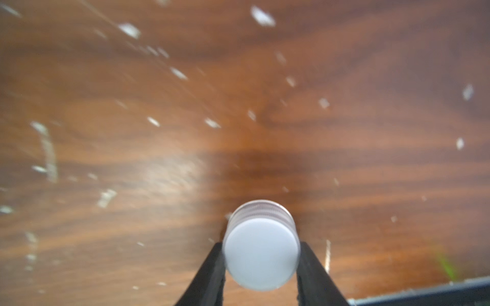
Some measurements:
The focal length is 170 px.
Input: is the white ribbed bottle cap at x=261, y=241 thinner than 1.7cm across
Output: no
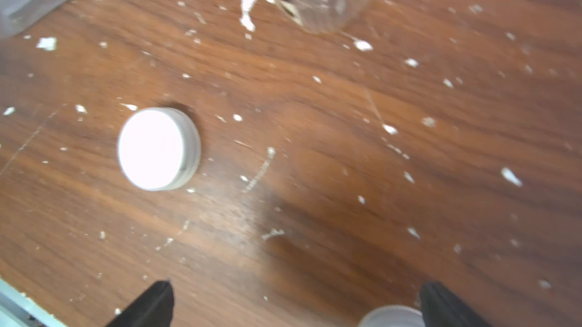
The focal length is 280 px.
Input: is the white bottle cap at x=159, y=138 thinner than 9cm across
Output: yes
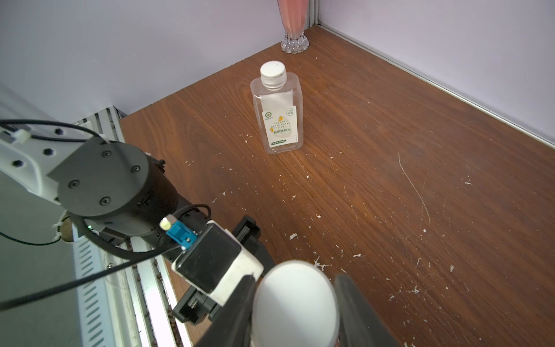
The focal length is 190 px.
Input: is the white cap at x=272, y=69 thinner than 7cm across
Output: yes
